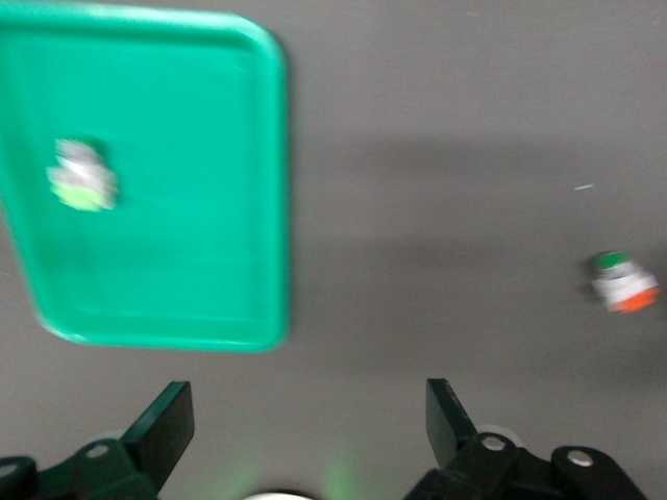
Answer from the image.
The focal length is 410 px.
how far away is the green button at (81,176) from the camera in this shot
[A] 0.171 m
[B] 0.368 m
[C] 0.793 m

[B]

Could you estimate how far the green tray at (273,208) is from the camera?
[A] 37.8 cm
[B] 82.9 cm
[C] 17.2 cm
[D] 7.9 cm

[A]

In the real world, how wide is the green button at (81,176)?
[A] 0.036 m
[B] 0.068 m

[B]

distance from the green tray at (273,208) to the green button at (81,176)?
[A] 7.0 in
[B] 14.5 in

[A]

